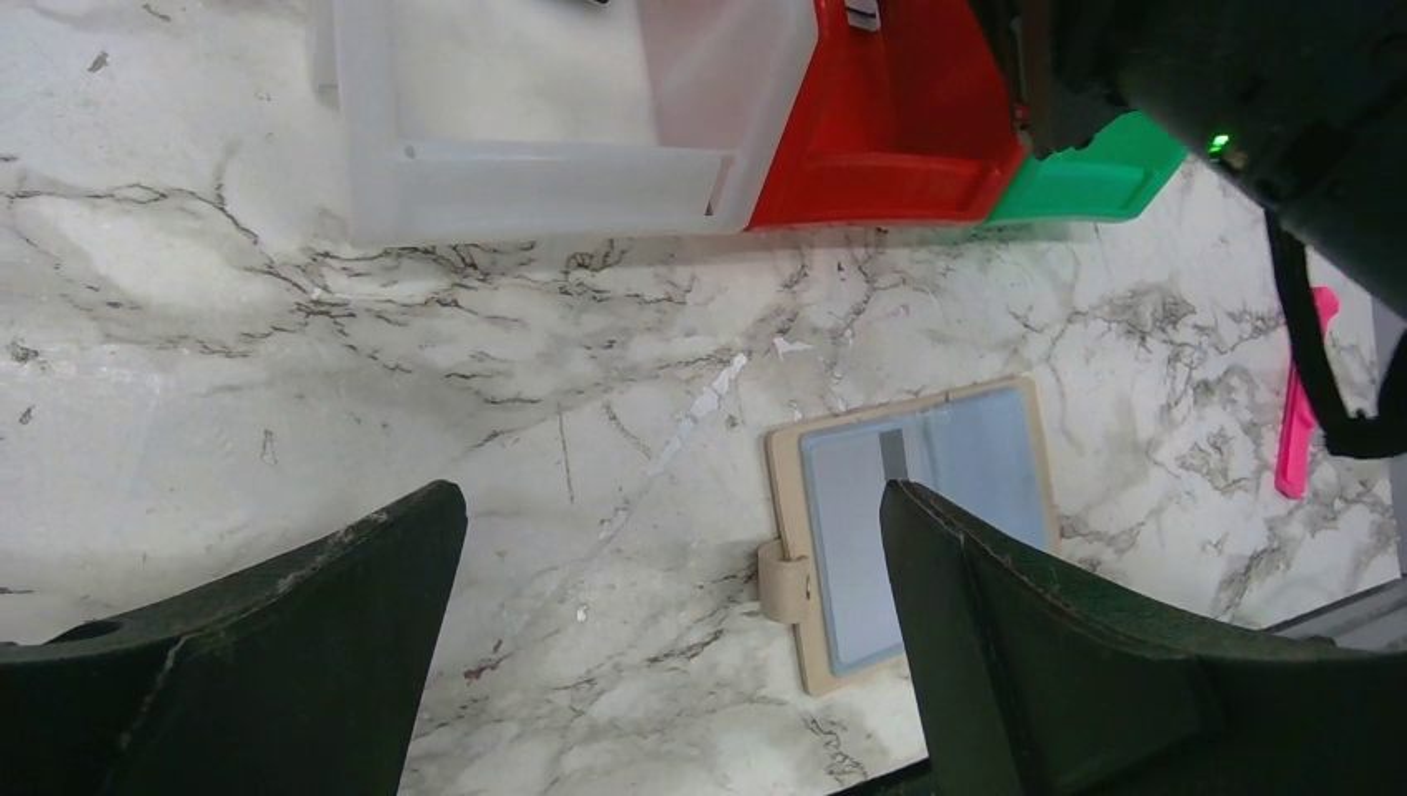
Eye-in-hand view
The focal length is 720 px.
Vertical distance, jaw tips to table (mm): 92
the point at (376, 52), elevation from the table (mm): 64
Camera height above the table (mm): 225
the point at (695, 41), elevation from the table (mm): 32
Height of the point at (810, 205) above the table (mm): 37
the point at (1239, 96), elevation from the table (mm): 165
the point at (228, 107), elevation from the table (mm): 0
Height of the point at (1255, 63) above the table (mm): 169
